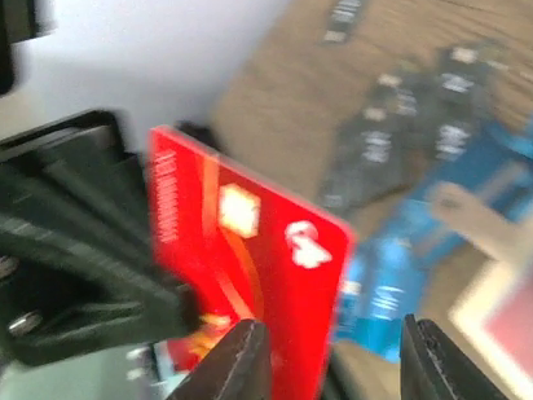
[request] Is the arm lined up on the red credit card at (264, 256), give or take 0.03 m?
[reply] yep
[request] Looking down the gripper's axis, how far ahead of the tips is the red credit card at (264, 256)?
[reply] Close to 2.1 cm.
